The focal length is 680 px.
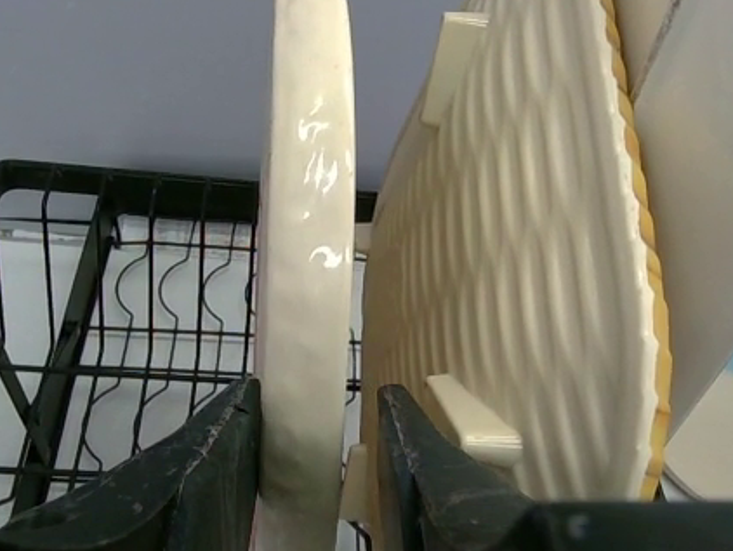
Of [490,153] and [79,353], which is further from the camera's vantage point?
[79,353]

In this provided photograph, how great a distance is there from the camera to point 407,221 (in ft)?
0.702

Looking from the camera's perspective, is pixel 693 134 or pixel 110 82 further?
pixel 110 82

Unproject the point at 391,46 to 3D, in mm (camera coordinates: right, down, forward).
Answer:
(17, -160, 491)

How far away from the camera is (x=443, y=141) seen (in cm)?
19.8

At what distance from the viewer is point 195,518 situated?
86 mm

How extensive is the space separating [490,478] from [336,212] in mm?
55

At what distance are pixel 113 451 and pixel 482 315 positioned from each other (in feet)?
1.256

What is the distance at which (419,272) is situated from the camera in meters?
0.195

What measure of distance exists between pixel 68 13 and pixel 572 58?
0.406 metres

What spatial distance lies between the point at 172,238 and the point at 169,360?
124 millimetres

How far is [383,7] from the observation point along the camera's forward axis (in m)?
0.467

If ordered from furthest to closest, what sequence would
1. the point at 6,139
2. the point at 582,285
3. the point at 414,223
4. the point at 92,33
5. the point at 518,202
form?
the point at 6,139, the point at 92,33, the point at 414,223, the point at 518,202, the point at 582,285

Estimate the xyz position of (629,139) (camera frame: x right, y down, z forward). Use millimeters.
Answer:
(51, -26, 137)

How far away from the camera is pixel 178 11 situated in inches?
18.09

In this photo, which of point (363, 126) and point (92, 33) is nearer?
point (92, 33)

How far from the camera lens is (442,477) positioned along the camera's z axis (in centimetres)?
9.0

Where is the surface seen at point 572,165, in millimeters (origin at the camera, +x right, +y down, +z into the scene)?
(43, -23, 145)

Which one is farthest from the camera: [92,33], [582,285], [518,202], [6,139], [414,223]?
[6,139]

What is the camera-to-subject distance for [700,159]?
0.140 m

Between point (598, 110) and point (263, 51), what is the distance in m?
0.388

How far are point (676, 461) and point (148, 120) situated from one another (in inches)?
19.62

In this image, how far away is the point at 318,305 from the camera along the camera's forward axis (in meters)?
0.122
